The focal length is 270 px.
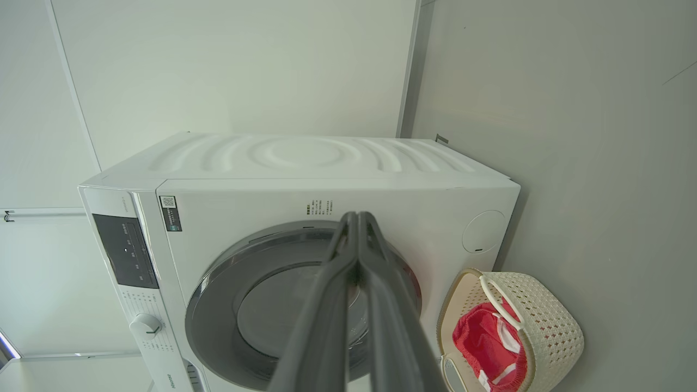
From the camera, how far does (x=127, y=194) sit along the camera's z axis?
0.350 metres

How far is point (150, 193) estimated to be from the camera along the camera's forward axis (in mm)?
352

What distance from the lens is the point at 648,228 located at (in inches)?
11.71
